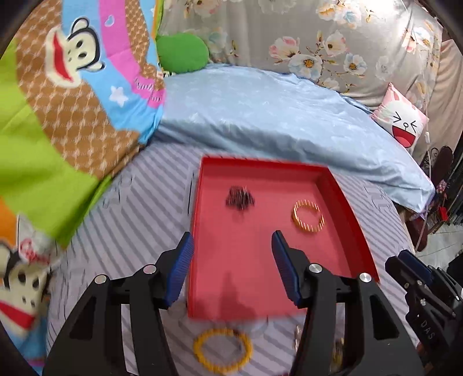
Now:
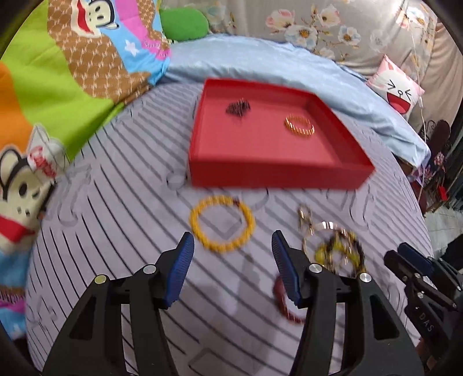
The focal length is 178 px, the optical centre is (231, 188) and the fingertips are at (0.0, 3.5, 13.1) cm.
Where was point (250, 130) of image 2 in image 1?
[252, 228]
